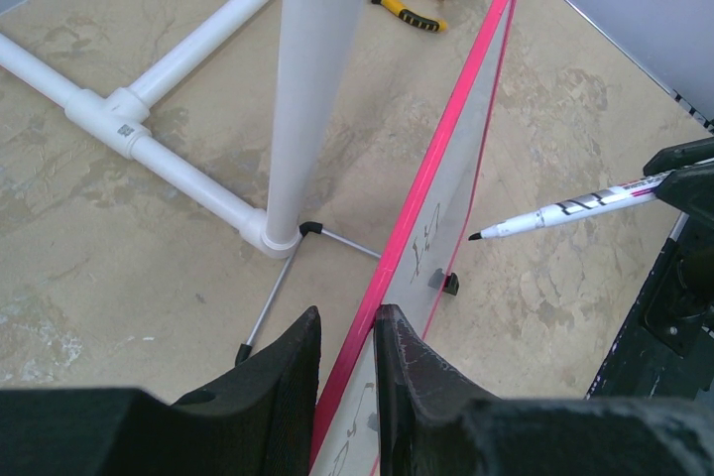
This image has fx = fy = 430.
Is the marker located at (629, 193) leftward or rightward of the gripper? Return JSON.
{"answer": "right"}
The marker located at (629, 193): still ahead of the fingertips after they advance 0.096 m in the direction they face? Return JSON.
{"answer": false}
